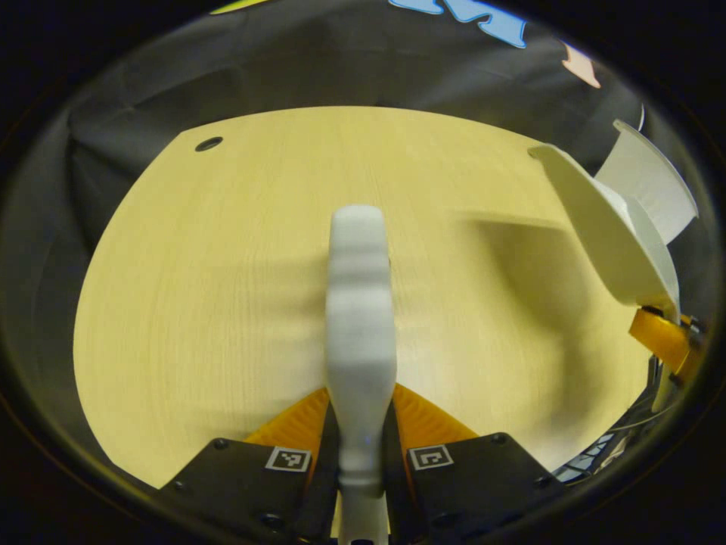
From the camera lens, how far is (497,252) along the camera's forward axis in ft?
0.832

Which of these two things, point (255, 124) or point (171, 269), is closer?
point (171, 269)

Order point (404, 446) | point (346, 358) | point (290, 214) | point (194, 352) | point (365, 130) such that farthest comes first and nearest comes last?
1. point (365, 130)
2. point (290, 214)
3. point (194, 352)
4. point (346, 358)
5. point (404, 446)

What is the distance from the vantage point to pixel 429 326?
0.204 m

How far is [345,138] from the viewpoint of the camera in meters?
0.351

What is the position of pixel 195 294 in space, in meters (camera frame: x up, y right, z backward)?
(-0.024, -0.167, -0.199)

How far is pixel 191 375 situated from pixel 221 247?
0.153 metres

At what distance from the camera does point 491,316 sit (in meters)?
0.212

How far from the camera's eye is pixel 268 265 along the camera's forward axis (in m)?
0.221

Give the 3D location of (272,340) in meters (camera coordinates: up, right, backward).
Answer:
(-0.064, -0.076, -0.186)

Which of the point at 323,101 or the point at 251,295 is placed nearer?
the point at 251,295

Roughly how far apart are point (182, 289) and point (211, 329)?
6.5cm

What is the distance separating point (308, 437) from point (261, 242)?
8.24 inches

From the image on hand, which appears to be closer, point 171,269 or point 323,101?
point 171,269

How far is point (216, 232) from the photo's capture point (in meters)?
0.237

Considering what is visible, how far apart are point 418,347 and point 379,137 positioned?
37.9 cm

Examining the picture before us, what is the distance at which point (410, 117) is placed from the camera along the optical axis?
42.7cm

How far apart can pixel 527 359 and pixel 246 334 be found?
0.887 feet

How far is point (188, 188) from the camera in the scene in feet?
0.892

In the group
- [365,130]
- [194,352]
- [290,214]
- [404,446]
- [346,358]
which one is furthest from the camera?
[365,130]

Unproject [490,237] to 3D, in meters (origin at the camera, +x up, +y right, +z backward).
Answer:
(0.049, 0.156, -0.265)

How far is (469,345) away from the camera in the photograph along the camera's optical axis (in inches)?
7.69

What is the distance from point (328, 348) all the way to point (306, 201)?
21.3 centimetres
